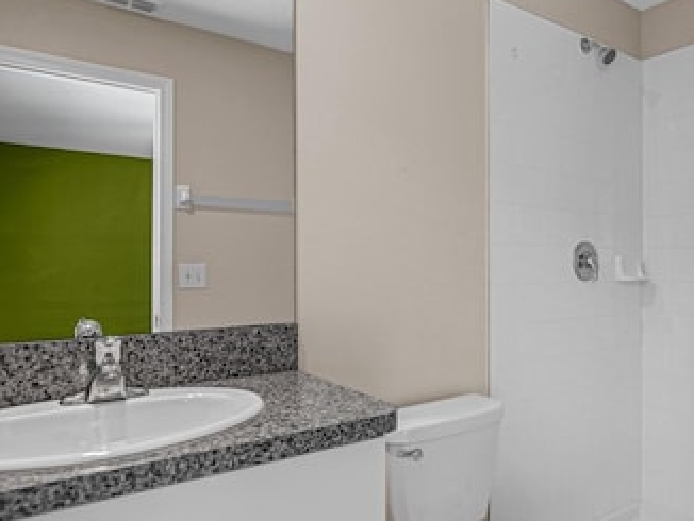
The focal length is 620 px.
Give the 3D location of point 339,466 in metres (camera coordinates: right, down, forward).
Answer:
(-0.01, 0.36, 1.07)

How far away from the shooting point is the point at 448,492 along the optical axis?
1620 millimetres

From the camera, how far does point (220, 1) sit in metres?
1.60

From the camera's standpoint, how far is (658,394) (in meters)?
2.42

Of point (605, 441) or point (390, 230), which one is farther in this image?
point (605, 441)

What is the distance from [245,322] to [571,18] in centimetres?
168

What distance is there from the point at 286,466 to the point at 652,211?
2.08 m

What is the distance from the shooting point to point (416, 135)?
1.85 m

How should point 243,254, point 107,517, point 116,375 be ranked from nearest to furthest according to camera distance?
point 107,517 < point 116,375 < point 243,254

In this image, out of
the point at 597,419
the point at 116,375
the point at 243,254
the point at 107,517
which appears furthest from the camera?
the point at 597,419

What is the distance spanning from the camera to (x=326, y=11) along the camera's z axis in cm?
172

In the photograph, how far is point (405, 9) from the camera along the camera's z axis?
185 cm

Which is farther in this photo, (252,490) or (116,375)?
(116,375)

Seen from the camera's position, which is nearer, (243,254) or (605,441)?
(243,254)

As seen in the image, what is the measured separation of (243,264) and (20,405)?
0.54 metres

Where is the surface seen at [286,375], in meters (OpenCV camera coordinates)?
(-0.14, 0.28, 1.55)

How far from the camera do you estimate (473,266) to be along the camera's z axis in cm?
197

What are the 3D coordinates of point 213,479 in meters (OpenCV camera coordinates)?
(-0.19, 0.33, 0.96)

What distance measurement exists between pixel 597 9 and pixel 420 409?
1751mm

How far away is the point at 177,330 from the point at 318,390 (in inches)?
14.9

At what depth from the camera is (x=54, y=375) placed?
1373 millimetres

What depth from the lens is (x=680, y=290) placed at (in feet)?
7.67

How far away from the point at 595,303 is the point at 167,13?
173 cm
